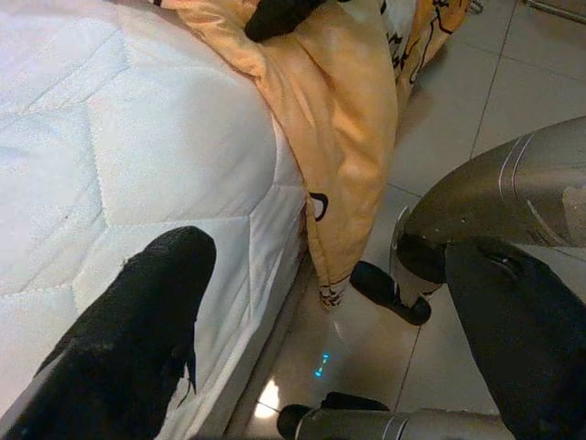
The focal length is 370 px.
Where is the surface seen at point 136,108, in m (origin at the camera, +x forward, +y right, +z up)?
(0.230, -0.100, 0.070)

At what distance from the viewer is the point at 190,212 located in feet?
0.746

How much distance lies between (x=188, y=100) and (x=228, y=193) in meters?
0.066

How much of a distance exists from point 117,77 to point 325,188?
7.03 inches

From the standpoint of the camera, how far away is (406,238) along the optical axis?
0.497 meters

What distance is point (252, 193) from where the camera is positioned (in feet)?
0.846

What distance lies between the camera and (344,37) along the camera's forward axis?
29.6 centimetres

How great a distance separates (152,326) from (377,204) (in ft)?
1.154

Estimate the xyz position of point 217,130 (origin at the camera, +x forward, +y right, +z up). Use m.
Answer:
(0.244, -0.053, 0.059)

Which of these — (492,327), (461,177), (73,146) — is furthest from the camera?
(461,177)

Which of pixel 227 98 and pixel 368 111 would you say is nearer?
pixel 227 98

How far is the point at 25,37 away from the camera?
24.2 cm

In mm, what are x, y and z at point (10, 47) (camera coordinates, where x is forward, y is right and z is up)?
(238, -185, 112)

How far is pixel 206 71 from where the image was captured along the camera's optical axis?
0.251m

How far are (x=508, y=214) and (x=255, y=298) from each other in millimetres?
230

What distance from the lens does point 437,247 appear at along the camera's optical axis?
0.451 meters

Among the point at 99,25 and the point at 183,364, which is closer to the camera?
the point at 183,364

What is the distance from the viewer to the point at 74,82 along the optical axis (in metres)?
0.232

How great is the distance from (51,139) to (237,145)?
109 millimetres

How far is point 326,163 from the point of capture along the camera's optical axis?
1.042 ft

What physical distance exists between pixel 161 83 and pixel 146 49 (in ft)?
0.093

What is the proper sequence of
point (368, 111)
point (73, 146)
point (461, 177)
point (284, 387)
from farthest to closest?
point (284, 387), point (461, 177), point (368, 111), point (73, 146)

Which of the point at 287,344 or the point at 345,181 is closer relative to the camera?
the point at 345,181
